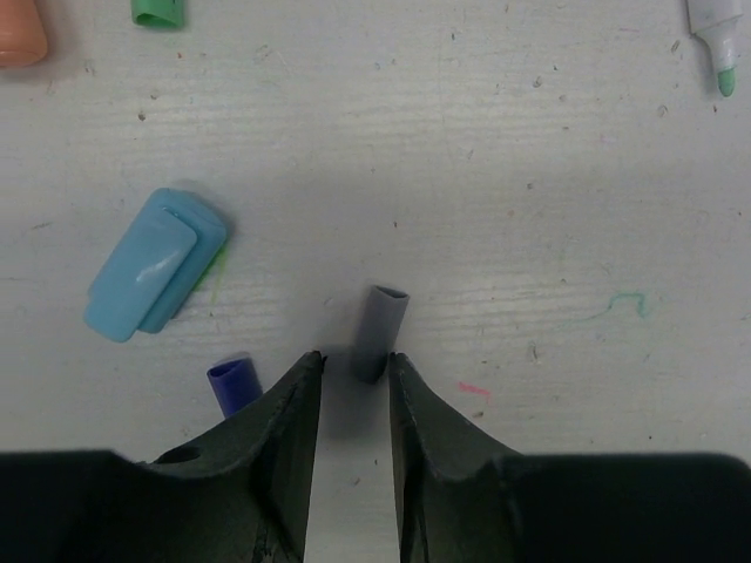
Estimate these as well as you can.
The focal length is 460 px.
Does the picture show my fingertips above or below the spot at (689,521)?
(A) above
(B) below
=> (A)
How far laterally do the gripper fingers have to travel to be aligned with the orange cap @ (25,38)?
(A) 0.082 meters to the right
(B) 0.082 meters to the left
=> (B)
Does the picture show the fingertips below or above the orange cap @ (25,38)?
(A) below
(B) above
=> (A)
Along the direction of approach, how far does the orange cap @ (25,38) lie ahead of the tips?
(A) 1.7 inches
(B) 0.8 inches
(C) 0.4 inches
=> (A)
